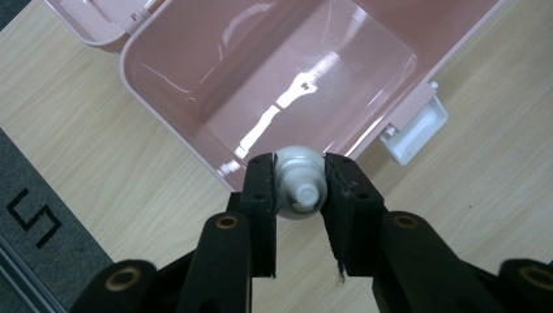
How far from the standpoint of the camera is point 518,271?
58 millimetres

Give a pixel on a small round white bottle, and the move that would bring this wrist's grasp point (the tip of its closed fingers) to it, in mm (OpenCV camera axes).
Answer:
[299, 181], offset (-2, 1, -19)

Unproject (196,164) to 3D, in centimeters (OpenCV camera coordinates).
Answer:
(-8.5, 0.8, 30.1)

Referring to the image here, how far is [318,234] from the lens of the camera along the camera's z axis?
284 millimetres

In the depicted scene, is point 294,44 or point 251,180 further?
point 294,44

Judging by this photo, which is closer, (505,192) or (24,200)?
(505,192)

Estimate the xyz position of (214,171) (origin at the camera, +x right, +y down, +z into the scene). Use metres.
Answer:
(-0.037, 0.009, 0.168)

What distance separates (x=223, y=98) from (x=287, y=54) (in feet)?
0.270

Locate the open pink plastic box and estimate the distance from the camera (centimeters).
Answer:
(294, 72), 29.8 centimeters

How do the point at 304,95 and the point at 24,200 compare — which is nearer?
the point at 304,95

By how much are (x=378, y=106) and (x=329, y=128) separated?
0.181 ft

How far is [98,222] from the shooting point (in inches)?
11.99

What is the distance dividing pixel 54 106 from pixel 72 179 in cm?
8.8

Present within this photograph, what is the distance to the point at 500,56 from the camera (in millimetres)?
281

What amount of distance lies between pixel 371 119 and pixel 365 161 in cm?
4.3

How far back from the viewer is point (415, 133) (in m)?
0.181

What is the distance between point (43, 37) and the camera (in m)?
0.330

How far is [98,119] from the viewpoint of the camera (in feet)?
1.032

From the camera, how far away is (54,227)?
0.969m
